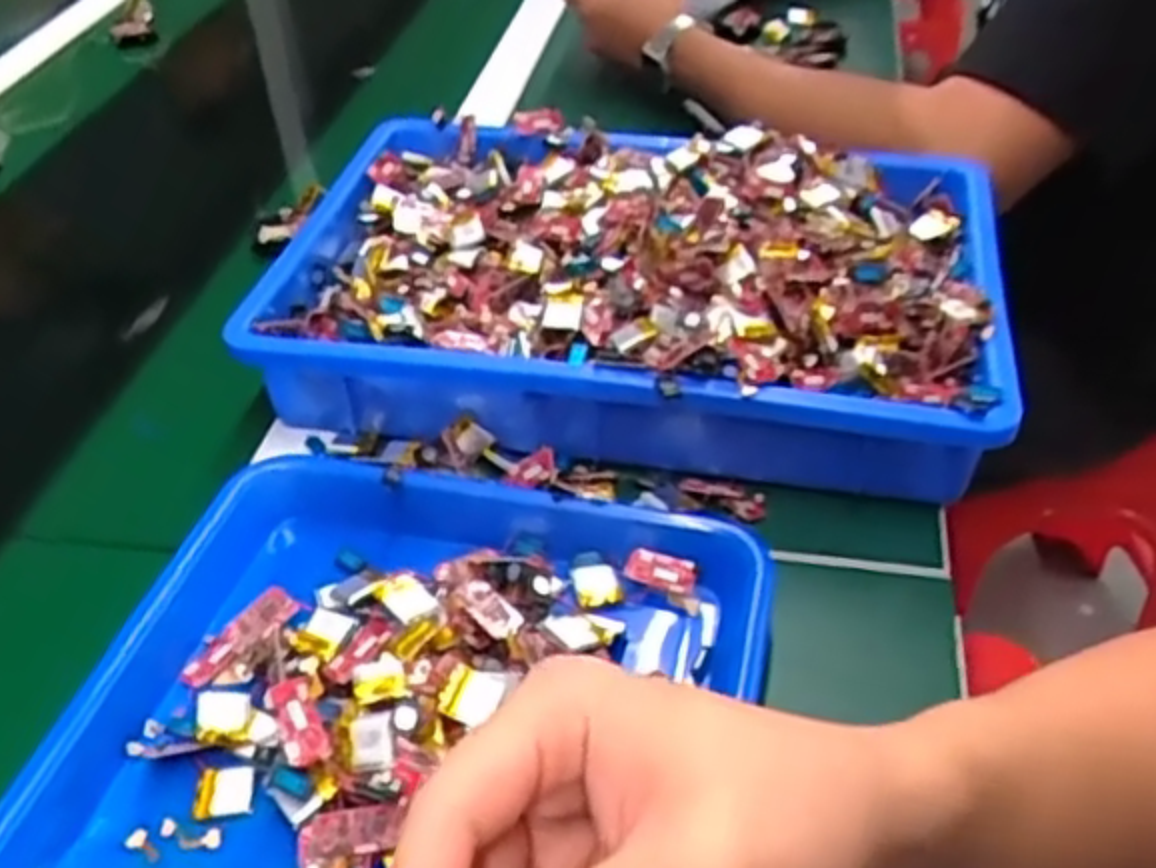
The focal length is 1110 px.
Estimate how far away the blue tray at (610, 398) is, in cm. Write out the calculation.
Opposite edges: (226, 322), (1019, 378)
Physical span ≈ 43.5 cm
Span in pixels = √((1019 − 226)² + (378 − 322)²) = 795 px
Depth = focal length × physical span ÷ span in pixels = 1110 × 43.5 ÷ 795 = 60.7 cm
